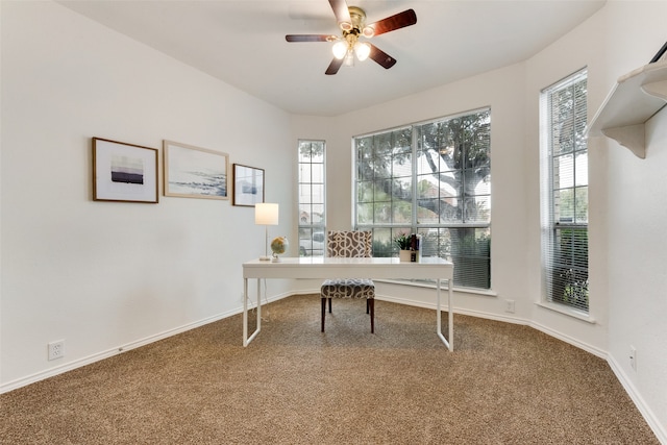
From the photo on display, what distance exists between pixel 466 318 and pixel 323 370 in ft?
6.44

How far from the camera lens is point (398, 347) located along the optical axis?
2533 millimetres

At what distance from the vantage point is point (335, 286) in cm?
293

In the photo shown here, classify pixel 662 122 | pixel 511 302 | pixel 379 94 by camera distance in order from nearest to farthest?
pixel 662 122, pixel 511 302, pixel 379 94

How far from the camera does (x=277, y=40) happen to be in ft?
8.63

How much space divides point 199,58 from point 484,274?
153 inches

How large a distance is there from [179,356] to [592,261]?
138 inches

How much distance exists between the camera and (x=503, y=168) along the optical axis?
3.19m

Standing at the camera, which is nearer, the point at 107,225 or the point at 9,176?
the point at 9,176

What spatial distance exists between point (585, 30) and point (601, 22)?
14 centimetres

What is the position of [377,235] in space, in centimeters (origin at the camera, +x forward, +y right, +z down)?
(429, 66, 19)

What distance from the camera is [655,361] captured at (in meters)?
1.53

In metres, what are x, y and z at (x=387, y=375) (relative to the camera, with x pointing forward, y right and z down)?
(2.06, 0.38, 1.10)

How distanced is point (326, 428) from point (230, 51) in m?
3.18

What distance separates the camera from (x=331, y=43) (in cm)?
270

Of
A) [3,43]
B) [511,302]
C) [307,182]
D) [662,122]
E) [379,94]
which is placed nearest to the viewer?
[662,122]

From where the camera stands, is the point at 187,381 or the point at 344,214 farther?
the point at 344,214

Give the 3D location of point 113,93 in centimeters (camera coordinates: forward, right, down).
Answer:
(244, -186, -109)

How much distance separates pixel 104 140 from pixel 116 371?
5.97 ft

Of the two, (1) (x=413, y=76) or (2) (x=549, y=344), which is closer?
(2) (x=549, y=344)

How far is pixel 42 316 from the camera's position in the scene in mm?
2047

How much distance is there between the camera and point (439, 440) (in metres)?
1.44

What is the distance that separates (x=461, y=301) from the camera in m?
3.48
